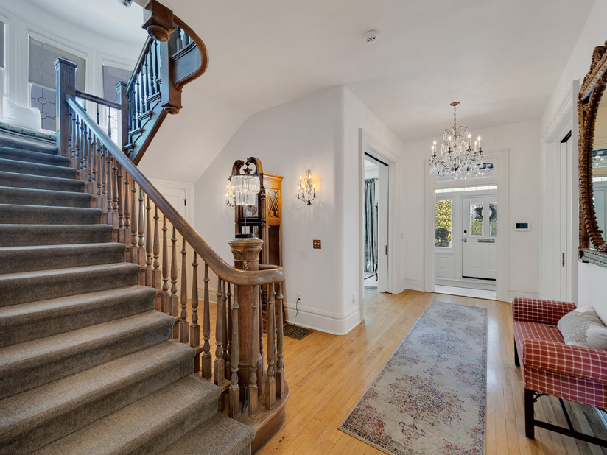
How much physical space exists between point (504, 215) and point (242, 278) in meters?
4.82

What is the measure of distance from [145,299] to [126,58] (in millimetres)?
4766

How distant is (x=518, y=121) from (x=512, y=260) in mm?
2289

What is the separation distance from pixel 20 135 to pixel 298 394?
4.47m

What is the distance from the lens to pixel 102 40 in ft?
14.4

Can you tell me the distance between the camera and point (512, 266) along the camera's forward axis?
457cm

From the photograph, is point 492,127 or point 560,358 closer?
point 560,358

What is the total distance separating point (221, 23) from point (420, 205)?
4476 millimetres

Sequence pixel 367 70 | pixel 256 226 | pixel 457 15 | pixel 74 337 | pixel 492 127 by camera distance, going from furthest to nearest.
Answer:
pixel 492 127 > pixel 256 226 > pixel 367 70 > pixel 457 15 > pixel 74 337

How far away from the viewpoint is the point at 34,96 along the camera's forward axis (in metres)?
3.90

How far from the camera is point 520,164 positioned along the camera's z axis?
14.9 ft

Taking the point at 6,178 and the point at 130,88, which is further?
the point at 130,88

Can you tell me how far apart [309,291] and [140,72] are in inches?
137

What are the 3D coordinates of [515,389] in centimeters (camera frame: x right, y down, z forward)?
(173, 133, 223)

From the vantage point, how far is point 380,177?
5.27 meters

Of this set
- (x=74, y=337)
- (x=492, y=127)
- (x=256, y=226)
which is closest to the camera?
(x=74, y=337)

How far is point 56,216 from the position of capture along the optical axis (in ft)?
7.44

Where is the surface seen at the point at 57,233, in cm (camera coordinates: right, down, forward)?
(-196, 5, 210)

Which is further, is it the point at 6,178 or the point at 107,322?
the point at 6,178

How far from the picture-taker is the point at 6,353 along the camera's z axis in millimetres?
1260

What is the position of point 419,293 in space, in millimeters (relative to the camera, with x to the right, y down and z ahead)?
(2225, 1281, 5248)

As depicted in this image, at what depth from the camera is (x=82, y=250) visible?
2.00 meters

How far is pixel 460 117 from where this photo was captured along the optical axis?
4.34 metres
